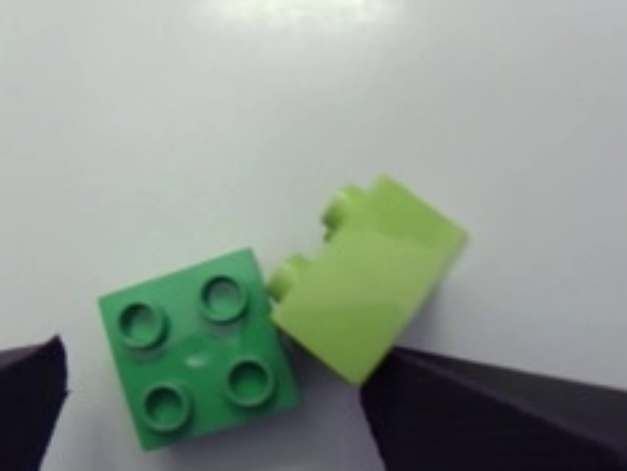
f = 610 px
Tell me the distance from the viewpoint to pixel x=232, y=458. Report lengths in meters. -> 0.125
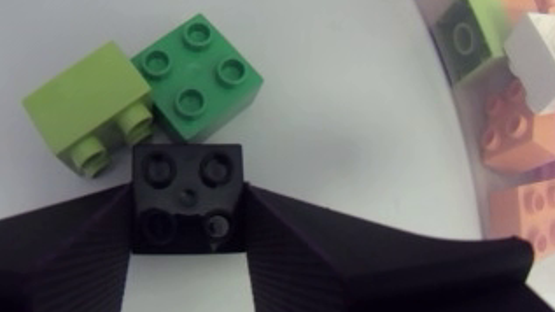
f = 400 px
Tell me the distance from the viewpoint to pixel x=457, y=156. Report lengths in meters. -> 0.157
